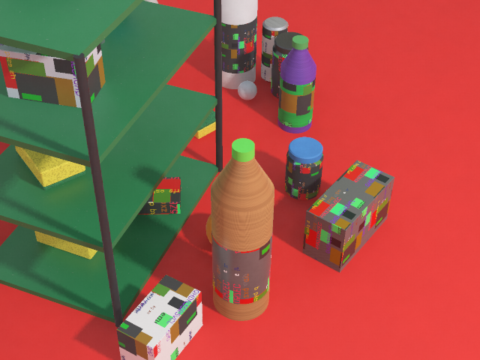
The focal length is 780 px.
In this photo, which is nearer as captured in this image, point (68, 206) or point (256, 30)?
point (68, 206)

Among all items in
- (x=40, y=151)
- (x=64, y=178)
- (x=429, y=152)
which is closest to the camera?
(x=40, y=151)

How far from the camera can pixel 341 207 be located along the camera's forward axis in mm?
1241

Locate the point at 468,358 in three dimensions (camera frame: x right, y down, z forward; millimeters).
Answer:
(336, 262, 1147)

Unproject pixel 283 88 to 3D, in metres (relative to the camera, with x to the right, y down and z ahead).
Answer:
(0.082, -0.175, 1.487)

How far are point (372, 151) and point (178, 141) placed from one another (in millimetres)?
432

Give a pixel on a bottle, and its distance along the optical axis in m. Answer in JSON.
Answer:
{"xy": [297, 88], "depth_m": 1.468}

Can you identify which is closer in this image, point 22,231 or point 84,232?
point 84,232

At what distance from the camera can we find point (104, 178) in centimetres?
118.6

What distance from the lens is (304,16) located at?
1881 mm

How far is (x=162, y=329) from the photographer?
1082 mm

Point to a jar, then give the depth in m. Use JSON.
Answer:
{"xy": [304, 168], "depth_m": 1.339}

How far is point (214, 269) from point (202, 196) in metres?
0.27

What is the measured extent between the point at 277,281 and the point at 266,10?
864 millimetres

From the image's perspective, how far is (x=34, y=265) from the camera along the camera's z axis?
126.1 cm

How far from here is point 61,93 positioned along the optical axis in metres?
1.05

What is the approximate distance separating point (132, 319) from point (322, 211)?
13.62 inches

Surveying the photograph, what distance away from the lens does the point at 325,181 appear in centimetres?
143.4

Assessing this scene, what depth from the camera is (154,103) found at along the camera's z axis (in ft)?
4.36
